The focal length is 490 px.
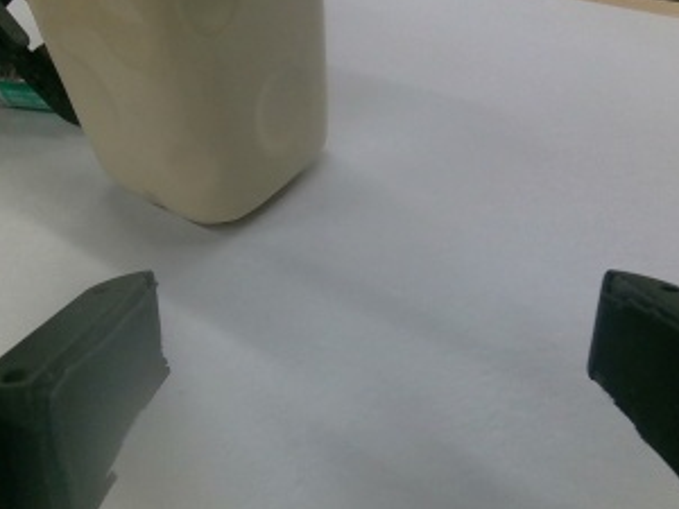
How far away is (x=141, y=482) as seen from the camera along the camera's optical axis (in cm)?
12.6

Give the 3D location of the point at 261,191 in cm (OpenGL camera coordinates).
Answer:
(-3.0, 2.4, -18.8)

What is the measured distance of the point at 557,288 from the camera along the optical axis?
0.17 meters

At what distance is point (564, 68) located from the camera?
288 mm

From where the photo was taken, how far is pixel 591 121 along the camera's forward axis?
246 mm

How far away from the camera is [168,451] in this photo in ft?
0.43

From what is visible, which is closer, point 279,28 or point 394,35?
point 279,28

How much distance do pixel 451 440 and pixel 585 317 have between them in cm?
6.5

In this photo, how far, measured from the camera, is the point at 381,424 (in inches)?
5.38

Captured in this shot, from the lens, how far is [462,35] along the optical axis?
1.064 ft

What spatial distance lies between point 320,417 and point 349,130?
153 millimetres

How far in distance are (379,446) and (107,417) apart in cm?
8.0

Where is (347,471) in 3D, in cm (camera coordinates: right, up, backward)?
(0.2, -5.7, -12.7)

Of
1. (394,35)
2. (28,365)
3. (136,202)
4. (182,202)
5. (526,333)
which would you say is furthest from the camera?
(394,35)

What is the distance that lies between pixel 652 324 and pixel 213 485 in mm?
107

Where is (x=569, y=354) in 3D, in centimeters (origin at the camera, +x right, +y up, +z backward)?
(7.1, -3.1, -15.2)

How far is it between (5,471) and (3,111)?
0.27 metres

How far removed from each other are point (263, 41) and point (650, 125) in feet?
0.65

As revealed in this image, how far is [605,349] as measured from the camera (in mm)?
91

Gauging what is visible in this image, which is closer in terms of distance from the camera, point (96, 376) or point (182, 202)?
point (96, 376)

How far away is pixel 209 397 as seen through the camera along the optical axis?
0.14 meters

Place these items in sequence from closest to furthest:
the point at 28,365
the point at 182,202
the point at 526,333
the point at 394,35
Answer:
the point at 28,365 → the point at 526,333 → the point at 182,202 → the point at 394,35

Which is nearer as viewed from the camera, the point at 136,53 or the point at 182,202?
the point at 136,53
